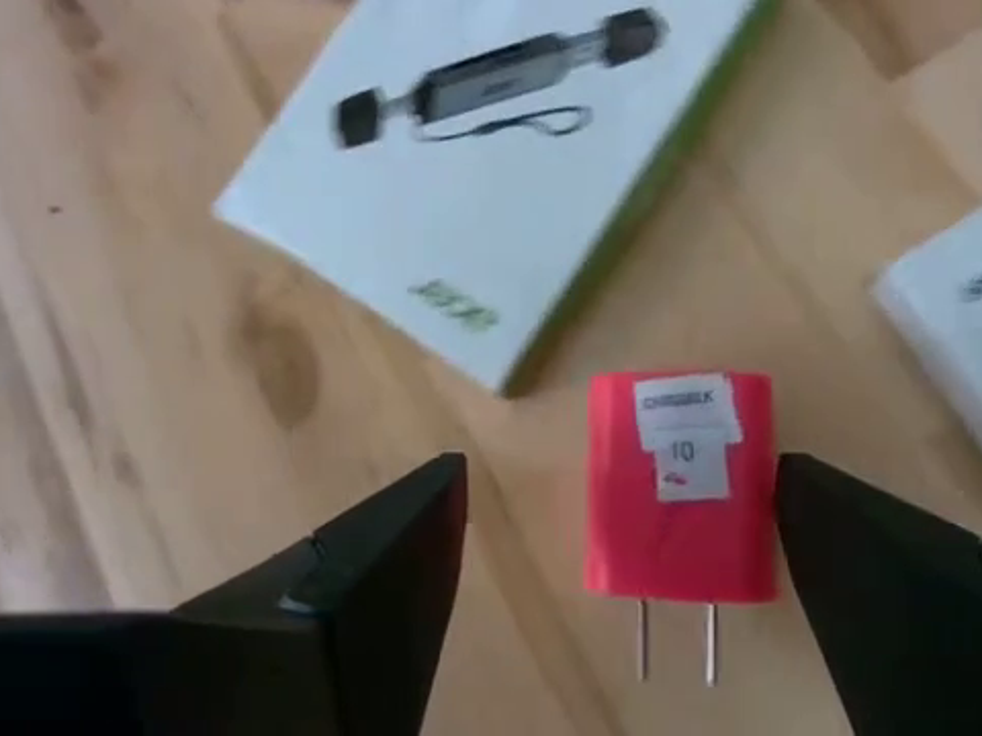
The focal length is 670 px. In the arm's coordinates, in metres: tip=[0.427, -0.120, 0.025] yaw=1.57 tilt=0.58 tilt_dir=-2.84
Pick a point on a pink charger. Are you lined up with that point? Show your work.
Pink charger: at (684, 487)
Spot straight below the gripper: (636, 489)
Gap right in the image ≈ 0.008 m
Gap up in the image ≈ 0.001 m
Image right, in the arm's axes = (cos(yaw), sin(yaw)) = (cos(1.57), sin(1.57)) = (0.001, 1.000)
Image up, in the arm's axes = (-sin(yaw), cos(yaw)) = (-1.000, 0.001)
Move = gap right × image right + gap up × image up = 0.008 × (0.001, 1.000) + 0.001 × (-1.000, 0.001) = (-0.001, 0.008) m
Goal = tip + move = (0.427, -0.120) + (-0.001, 0.008) = (0.426, -0.112) m
Distance to move = √((-0.001)² + 0.008²) = 0.008 m
Lined up (within 0.02 m)? 0.008 < 0.02, so yes
